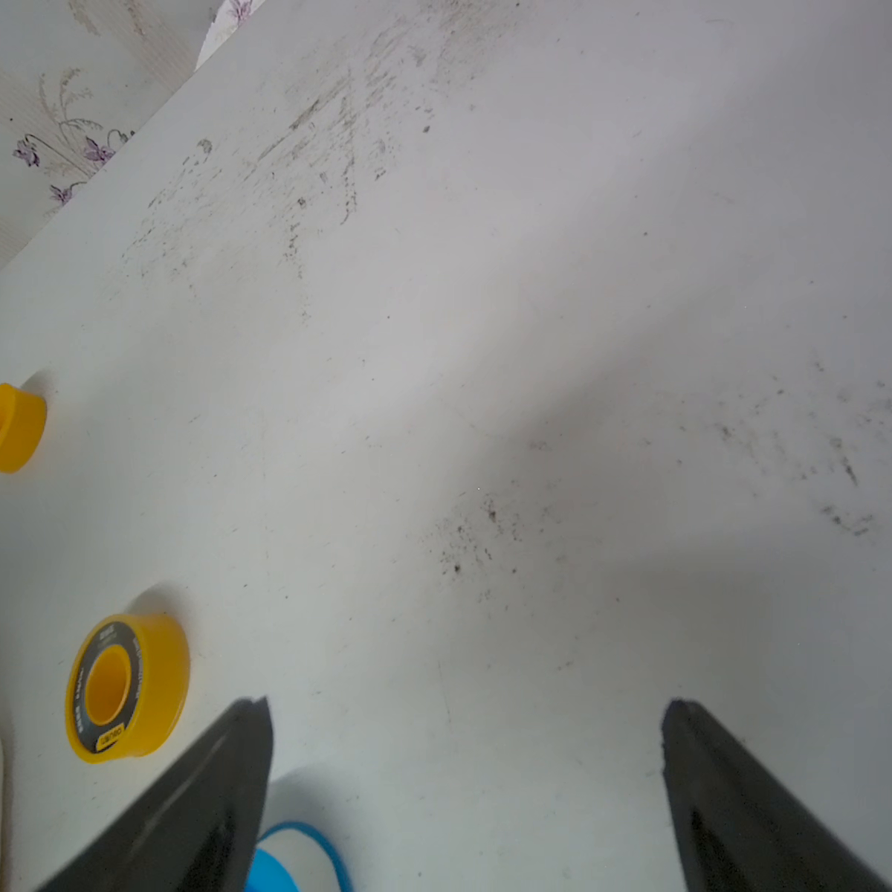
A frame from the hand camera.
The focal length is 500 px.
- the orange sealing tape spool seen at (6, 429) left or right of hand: left
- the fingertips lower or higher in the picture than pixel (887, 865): higher
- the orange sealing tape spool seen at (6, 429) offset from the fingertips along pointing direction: 0.23 metres
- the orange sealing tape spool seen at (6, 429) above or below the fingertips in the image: above
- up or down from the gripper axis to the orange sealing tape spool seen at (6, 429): down
